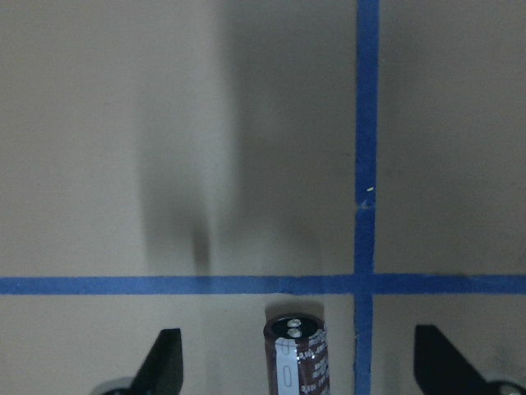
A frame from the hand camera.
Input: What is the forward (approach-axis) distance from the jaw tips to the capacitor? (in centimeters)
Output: Approx. 2.0cm
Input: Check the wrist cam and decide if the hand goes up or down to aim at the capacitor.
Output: Down
